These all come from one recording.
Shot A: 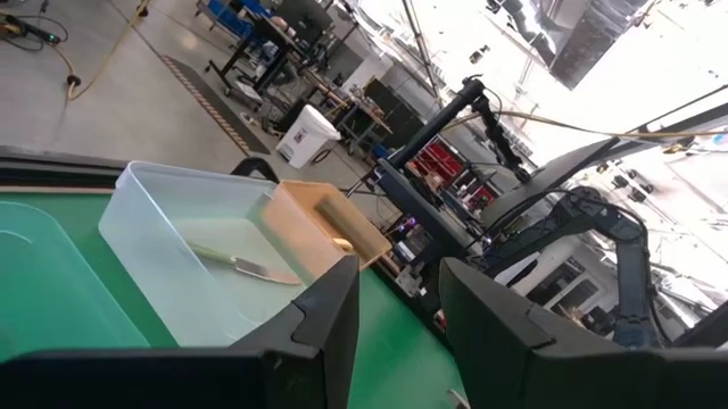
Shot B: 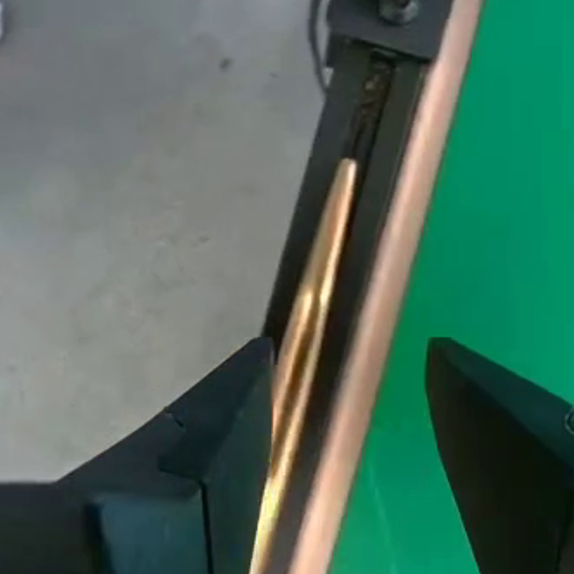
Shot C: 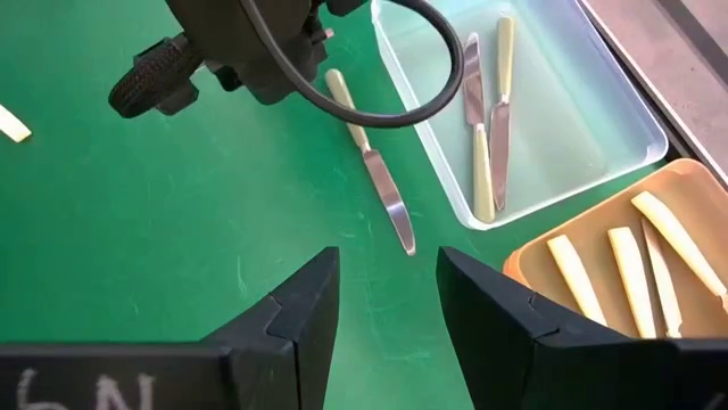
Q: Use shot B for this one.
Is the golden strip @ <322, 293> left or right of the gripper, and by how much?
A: I'd say 7 millimeters to the left.
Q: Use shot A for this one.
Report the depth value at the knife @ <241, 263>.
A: 444 millimeters.
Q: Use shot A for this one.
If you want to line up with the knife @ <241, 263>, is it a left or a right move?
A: The answer is left.
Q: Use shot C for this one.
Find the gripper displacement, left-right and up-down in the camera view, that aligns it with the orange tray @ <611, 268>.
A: Adjust 230 millimeters to the right and 124 millimeters down.
